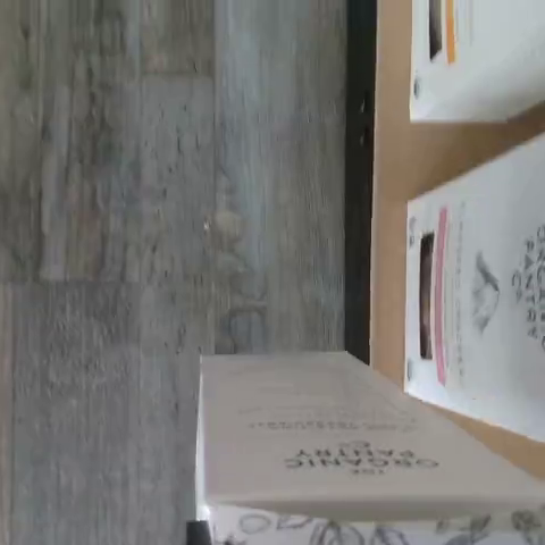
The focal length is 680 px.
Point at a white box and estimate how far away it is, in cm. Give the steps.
Position in the image: (475, 250)
Edges: (475, 169), (475, 418)
Span in pixels = 418 − 169 = 249 px
Actual span ≈ 11.8 cm
Depth = focal length × actual span ÷ span in pixels = 680 × 11.8 ÷ 249 = 32.2 cm
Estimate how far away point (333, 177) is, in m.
0.50
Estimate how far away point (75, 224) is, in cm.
48.8
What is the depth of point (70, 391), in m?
0.48
